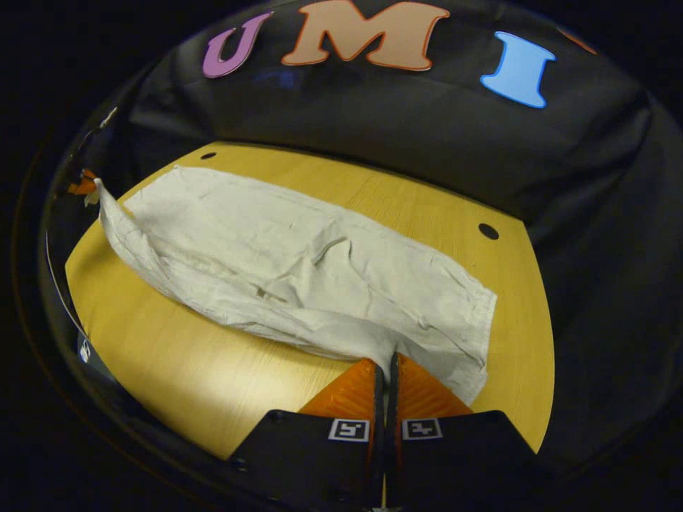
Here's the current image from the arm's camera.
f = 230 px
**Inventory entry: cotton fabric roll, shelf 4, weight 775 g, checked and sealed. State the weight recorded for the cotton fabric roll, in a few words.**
775 g

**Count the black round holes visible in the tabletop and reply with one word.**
Two

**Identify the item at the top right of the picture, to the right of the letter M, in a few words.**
A blue letter I

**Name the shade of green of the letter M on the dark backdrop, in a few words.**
It's not green; it's orange-brown.

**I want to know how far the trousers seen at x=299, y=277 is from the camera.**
29.4cm

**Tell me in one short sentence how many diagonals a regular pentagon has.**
A regular pentagon has five diagonals.

